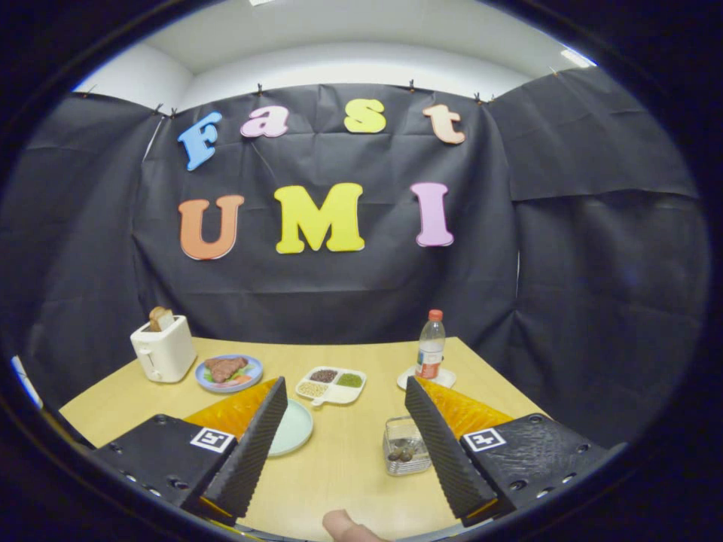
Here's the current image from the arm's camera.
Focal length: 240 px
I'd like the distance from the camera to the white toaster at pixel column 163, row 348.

42 cm.

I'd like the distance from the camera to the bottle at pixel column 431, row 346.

50 cm.

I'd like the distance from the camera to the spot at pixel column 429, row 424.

9 cm.

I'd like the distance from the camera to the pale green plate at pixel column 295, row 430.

36 cm.

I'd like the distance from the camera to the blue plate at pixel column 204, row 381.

49 cm.

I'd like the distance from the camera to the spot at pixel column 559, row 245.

69 cm.

